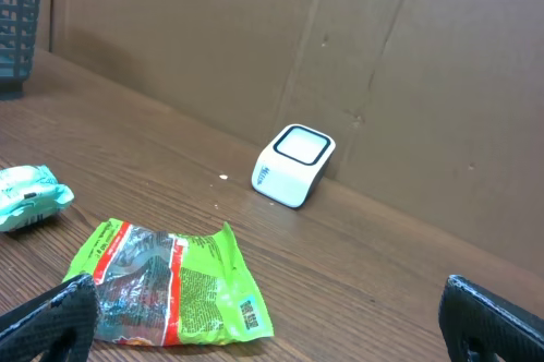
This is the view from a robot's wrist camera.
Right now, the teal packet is 0.324 m from the gripper tips.
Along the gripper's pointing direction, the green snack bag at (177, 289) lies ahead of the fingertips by 0.149 m.
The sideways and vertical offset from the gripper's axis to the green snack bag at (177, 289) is 0.075 m left and 0.143 m down.
